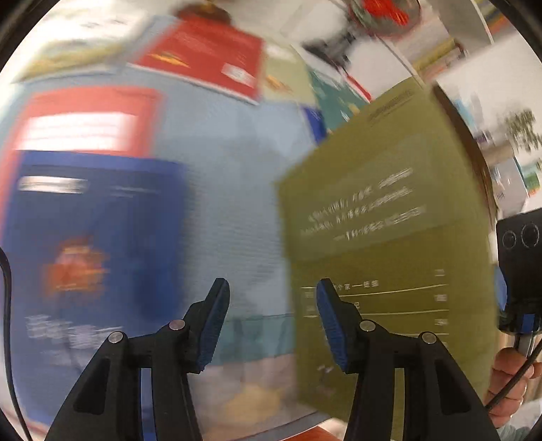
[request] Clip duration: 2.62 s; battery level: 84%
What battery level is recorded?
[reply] 84 percent
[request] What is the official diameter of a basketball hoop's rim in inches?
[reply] 18 inches
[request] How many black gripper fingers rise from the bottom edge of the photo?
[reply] There are two black gripper fingers.
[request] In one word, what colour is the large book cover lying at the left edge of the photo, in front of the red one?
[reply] Blue
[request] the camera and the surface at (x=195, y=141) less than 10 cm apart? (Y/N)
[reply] N
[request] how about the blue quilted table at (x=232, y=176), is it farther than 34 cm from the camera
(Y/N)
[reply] N
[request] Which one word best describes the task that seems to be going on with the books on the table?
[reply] Sorting
